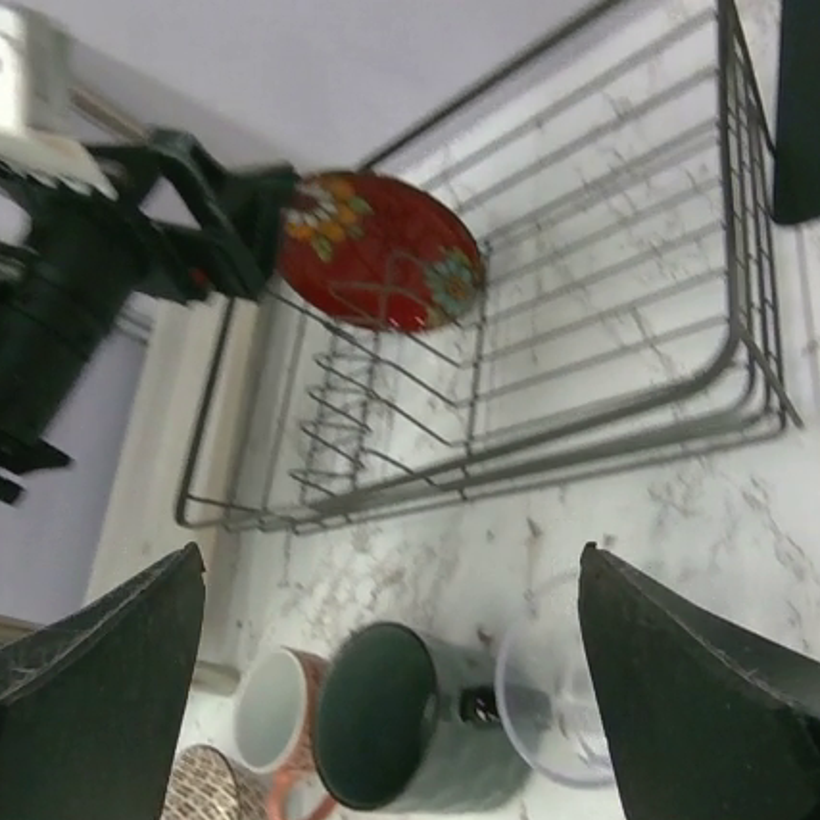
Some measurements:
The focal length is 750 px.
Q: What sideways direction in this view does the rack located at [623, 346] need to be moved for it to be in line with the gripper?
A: Left
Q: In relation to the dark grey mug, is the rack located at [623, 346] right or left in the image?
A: Right
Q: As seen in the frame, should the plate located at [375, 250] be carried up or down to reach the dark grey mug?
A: Down
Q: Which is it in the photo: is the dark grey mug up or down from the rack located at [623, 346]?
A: Down
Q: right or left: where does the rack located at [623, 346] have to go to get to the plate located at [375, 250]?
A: Left
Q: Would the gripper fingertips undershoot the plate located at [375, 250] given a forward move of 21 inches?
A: No
